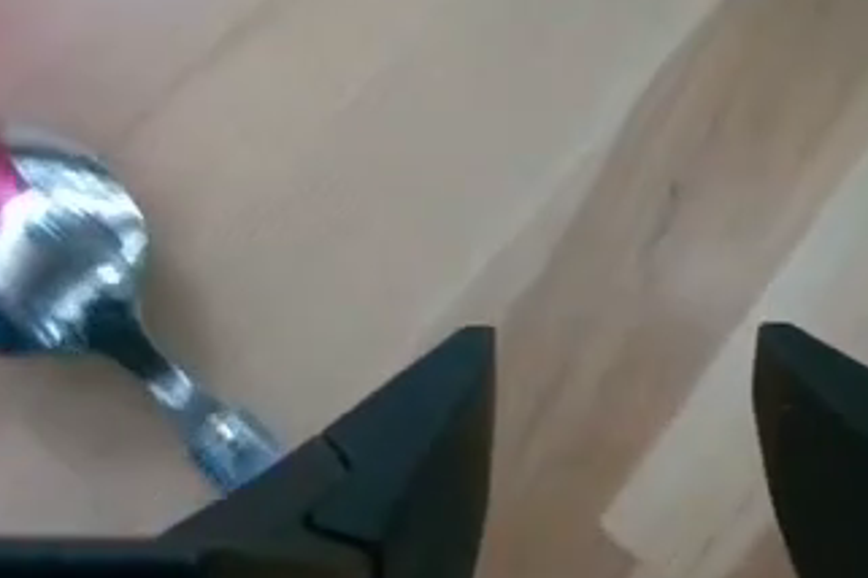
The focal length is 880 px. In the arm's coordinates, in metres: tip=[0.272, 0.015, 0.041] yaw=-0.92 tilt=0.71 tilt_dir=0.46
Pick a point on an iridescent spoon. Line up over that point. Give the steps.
Iridescent spoon: at (25, 217)
Spot straight below the gripper: (562, 421)
Error right in the picture ~ -0.094 m
Error up in the picture ~ 0.030 m
Picture right, in the arm's axes = (cos(yaw), sin(yaw)) = (cos(-0.92), sin(-0.92)) = (0.606, -0.796)
Picture up, in the arm's axes = (-sin(yaw), cos(yaw)) = (0.796, 0.606)
Move = error right * picture right + error up * picture up = -0.094 * (0.606, -0.796) + 0.030 * (0.796, 0.606) = (-0.033, 0.093) m
New position = tip + move = (0.272, 0.015) + (-0.033, 0.093) = (0.239, 0.108) m
Length of the move = sqrt((-0.033)**2 + 0.093**2) = 0.099 m
Lined up to begin with (within 0.02 m)? 0.099 >= 0.02, so no
